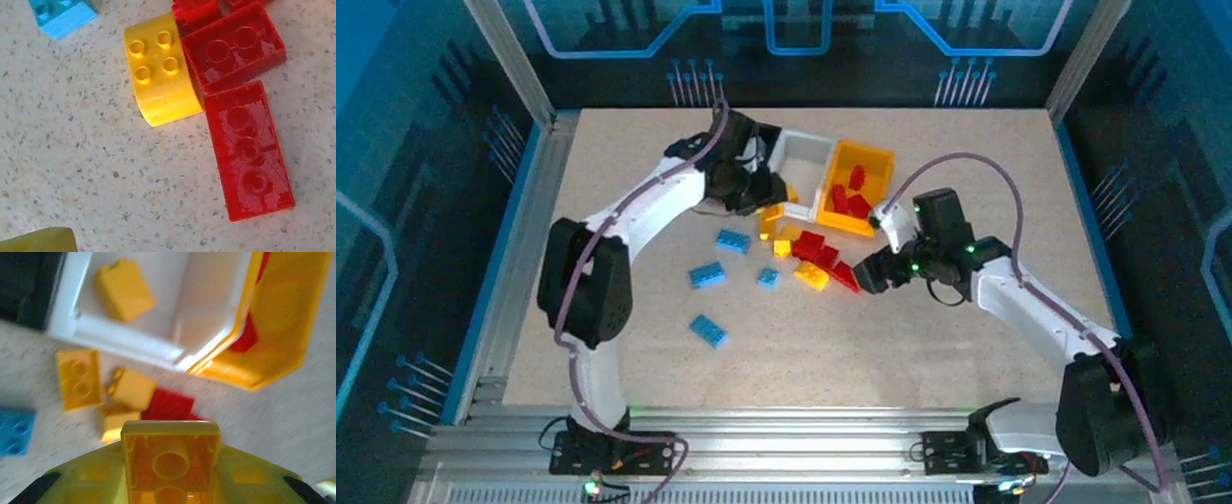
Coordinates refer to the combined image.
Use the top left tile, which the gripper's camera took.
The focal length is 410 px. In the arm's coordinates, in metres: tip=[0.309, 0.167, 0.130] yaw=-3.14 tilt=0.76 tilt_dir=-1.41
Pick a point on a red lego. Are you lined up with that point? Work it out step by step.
Red lego: at (248, 150)
Spot straight below the gripper: (267, 230)
Gap right in the picture ≈ -0.007 m
Gap up in the picture ≈ 0.038 m
Picture right, in the arm's axes = (cos(yaw), sin(yaw)) = (cos(-3.14), sin(-3.14)) = (-1.000, -0.002)
Picture up, in the arm's axes = (-sin(yaw), cos(yaw)) = (0.002, -1.000)
Move = gap right · picture right + gap up · picture up = -0.007 · (-1.000, -0.002) + 0.038 · (0.002, -1.000) = (0.007, -0.038) m
New position = tip + move = (0.309, 0.167) + (0.007, -0.038) = (0.316, 0.129) m
Distance to move = √(0.007² + (-0.038)²) = 0.039 m
Lined up (within 0.02 m)? 0.039 ≥ 0.02, so no
